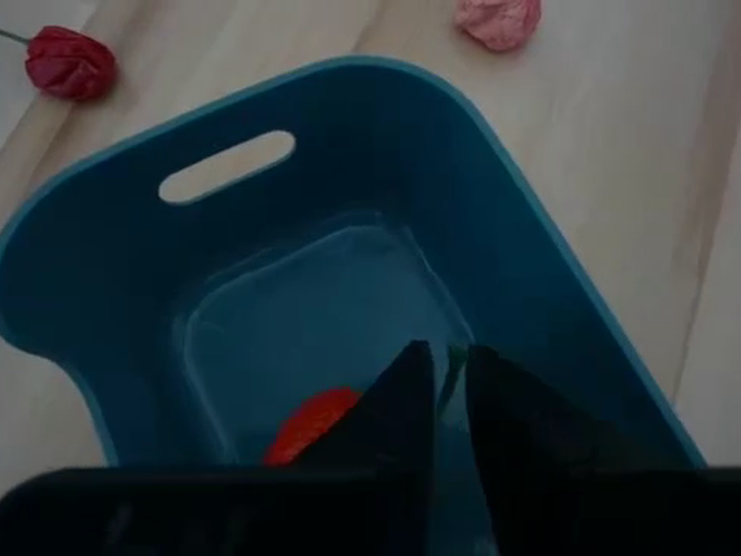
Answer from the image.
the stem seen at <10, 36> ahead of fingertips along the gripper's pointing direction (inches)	3.8
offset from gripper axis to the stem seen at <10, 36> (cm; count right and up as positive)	[-14.9, 7.7]
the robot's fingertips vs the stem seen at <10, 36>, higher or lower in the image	lower
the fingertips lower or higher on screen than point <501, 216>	lower
